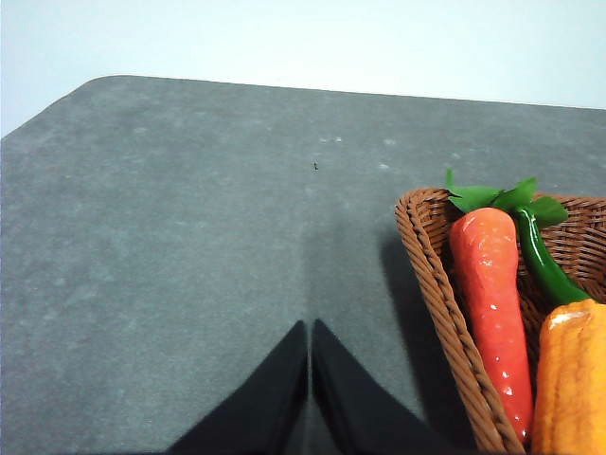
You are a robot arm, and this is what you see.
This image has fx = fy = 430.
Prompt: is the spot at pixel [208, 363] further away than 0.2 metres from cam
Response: yes

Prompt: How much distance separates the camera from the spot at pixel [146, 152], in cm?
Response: 48 centimetres from the camera.

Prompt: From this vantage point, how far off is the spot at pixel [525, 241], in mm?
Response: Approximately 293 millimetres.

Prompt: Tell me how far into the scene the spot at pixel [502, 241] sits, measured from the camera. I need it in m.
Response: It's roughly 0.26 metres from the lens.

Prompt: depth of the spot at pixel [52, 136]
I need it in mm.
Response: Roughly 493 millimetres from the viewpoint.

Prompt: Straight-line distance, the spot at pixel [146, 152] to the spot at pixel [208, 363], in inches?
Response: They're about 12 inches apart.

